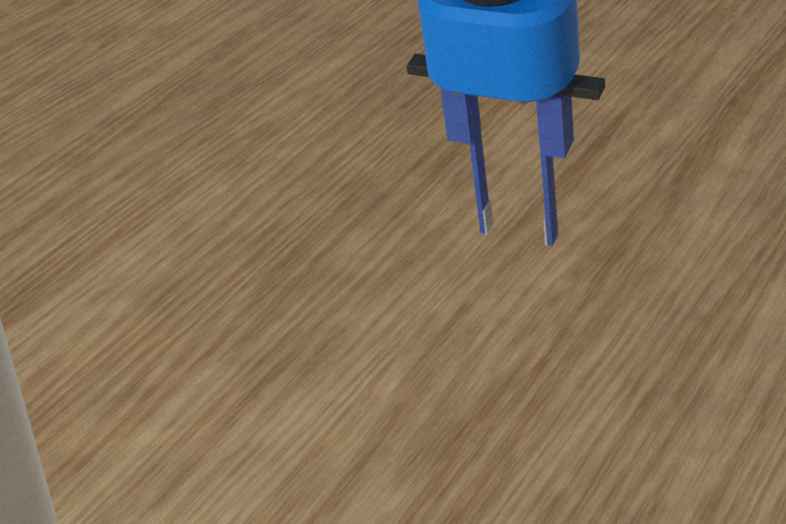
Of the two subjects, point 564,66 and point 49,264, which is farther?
point 49,264

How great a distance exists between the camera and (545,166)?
739mm

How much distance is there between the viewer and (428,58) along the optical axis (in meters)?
0.699

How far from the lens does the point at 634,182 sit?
3.787 ft

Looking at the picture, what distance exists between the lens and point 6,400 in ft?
0.877

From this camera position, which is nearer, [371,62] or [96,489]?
[96,489]

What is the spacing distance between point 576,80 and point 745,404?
305 mm

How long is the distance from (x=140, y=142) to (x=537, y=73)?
26.08 inches

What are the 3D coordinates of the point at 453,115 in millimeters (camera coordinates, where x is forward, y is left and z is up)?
(735, -31, 75)

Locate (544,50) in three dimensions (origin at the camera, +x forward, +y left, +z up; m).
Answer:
(0.668, -0.070, 0.099)

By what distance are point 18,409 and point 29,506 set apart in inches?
0.75

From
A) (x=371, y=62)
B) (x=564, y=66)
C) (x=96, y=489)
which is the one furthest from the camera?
(x=371, y=62)

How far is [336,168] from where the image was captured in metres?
1.207

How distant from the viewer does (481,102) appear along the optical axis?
1295mm

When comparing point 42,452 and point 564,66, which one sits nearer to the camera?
point 564,66

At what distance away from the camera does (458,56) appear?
68.3cm

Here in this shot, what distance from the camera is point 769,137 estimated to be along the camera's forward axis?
3.955ft

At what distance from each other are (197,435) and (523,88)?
0.356m

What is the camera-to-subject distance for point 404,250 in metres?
1.090

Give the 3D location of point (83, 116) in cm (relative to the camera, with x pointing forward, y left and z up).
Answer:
(132.2, 28.5, 13.4)

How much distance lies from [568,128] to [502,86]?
0.055 m

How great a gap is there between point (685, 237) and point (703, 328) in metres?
0.120

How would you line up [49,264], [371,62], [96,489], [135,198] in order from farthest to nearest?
[371,62]
[135,198]
[49,264]
[96,489]
